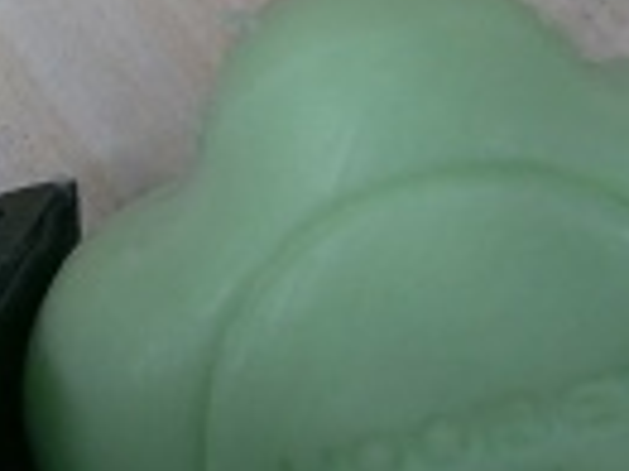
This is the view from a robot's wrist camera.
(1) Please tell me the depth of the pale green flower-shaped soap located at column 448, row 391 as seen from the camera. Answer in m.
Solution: About 0.065 m from the camera.
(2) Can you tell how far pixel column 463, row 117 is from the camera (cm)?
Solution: About 6.4 cm.
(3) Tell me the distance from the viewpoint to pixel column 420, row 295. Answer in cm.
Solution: 6.4 cm, roughly.
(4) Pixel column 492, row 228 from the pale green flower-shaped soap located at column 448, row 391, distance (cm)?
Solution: 1.0 cm or so.
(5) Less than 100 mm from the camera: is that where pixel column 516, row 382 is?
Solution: yes
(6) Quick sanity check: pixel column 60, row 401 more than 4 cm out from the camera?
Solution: yes
